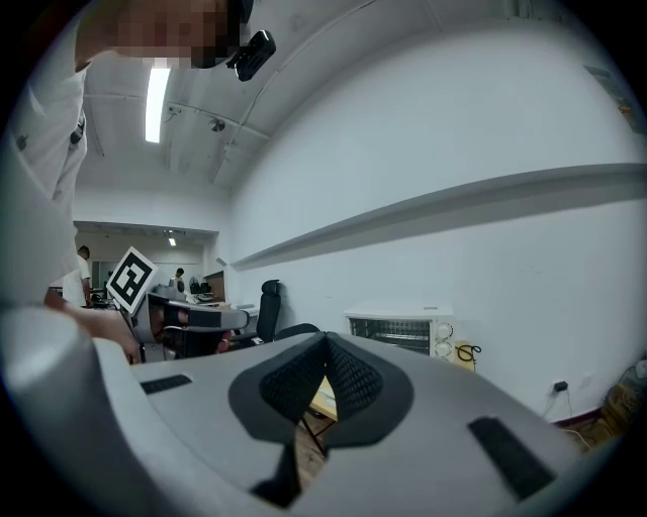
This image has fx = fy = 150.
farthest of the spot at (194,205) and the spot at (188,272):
The spot at (188,272).
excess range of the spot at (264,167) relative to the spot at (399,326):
1071 millimetres.
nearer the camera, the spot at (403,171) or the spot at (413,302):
The spot at (413,302).
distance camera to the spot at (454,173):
532 millimetres.
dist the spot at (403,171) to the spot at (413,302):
661 millimetres.
